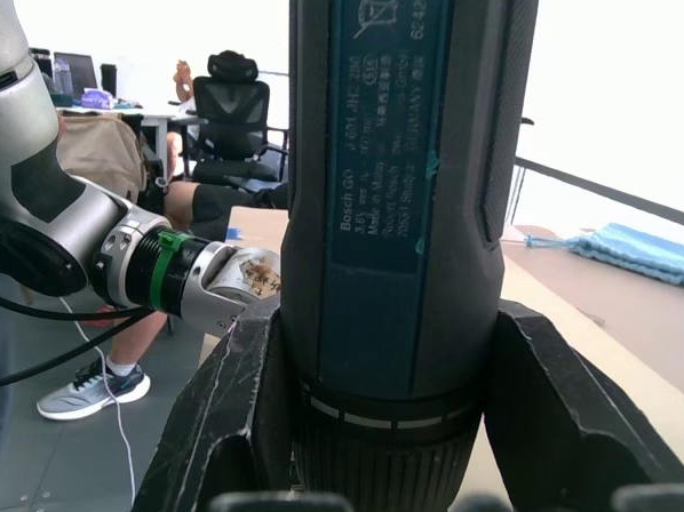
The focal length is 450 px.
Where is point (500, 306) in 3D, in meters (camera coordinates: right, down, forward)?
(0.029, 0.009, 0.080)

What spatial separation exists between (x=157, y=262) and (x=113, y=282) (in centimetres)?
3.0

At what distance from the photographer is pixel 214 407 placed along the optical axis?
6.1 cm

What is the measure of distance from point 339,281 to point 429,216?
0.016m

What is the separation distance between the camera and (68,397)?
1145 mm

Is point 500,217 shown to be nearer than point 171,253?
Yes

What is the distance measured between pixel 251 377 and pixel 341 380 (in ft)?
0.052

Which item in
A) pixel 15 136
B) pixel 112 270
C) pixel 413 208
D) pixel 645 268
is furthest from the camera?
pixel 645 268

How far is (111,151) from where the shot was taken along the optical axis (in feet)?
3.760

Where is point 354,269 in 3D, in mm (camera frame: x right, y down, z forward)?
(2, 2, 66)

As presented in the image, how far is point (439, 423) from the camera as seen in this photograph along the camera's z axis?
0.074m

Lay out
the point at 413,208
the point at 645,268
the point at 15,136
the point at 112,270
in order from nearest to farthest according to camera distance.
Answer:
the point at 413,208
the point at 15,136
the point at 112,270
the point at 645,268

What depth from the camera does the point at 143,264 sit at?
0.288 m

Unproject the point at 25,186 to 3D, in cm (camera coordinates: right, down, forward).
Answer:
(-17.4, -3.8, 24.9)

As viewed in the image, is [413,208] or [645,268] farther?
[645,268]

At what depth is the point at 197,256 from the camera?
29.3 cm

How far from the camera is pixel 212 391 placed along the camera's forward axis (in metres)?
0.063

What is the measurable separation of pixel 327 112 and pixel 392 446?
54mm

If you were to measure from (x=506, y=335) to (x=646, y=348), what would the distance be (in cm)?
45.1

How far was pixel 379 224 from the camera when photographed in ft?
0.206

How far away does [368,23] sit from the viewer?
58 millimetres

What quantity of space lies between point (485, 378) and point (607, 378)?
20 mm

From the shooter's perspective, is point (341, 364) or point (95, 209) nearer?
point (341, 364)
